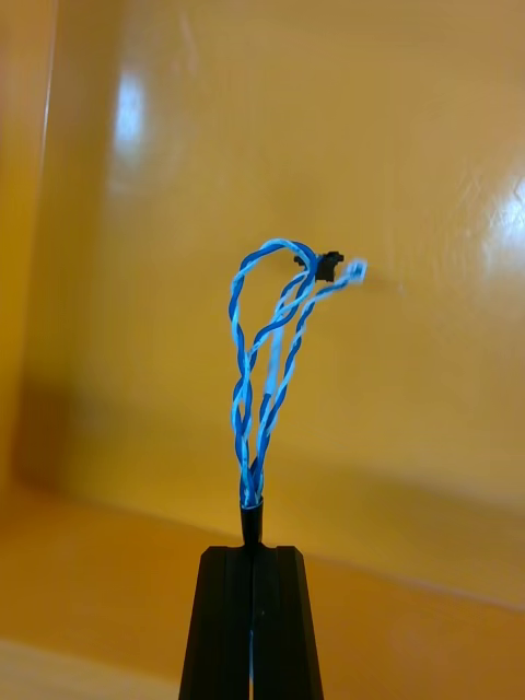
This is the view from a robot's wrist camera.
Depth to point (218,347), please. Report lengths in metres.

0.168

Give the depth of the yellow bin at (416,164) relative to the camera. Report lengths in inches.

5.7

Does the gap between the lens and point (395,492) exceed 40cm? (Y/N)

N.

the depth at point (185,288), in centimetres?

16.3

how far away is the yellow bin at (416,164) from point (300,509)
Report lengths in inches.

5.6

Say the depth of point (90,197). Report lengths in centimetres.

15.6

